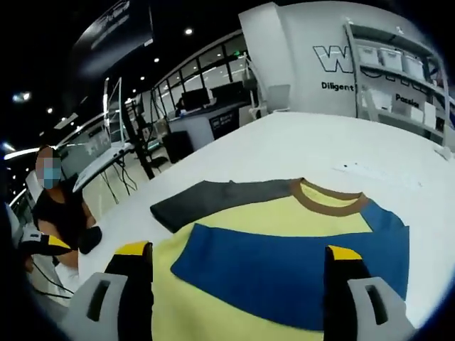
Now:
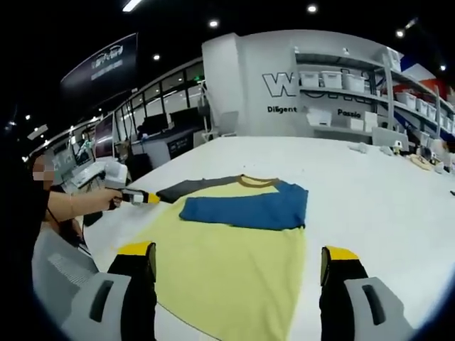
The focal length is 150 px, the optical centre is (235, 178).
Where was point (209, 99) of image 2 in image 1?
[254, 72]
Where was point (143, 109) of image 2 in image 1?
[181, 86]
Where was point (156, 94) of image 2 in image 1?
[194, 71]
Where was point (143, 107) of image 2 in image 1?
[181, 85]
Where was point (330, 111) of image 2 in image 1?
[390, 94]
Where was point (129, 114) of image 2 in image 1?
[167, 93]
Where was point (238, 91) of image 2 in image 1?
[288, 63]
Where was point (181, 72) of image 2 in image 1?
[220, 47]
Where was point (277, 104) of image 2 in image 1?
[332, 81]
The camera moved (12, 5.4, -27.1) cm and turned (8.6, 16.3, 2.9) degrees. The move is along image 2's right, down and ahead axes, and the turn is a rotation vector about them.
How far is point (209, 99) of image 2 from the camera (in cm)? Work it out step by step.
In image 1: (254, 72)
Lens distortion: too large to triangulate
Estimated depth ≈ 242.5 cm
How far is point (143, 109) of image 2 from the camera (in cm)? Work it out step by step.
In image 1: (181, 86)
Lens distortion: too large to triangulate
Estimated depth ≈ 398.7 cm
